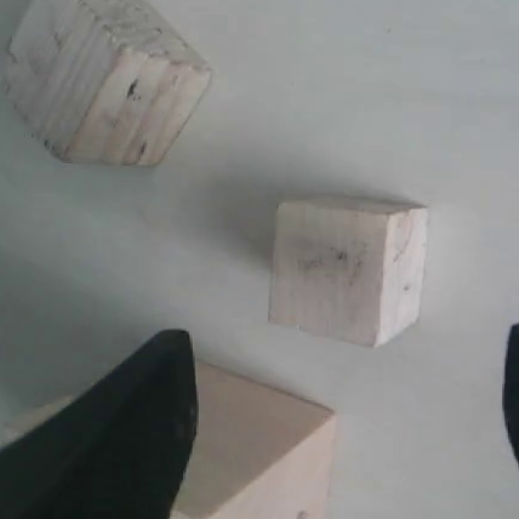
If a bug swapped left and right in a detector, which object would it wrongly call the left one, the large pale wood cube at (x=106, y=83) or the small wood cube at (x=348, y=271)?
The small wood cube.

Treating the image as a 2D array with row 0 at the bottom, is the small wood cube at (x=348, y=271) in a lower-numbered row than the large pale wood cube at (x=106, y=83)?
Yes.

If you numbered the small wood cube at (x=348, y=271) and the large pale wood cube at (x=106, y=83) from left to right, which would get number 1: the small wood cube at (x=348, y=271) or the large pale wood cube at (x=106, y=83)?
The large pale wood cube.

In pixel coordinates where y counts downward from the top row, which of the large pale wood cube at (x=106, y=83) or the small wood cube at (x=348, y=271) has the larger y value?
The small wood cube.

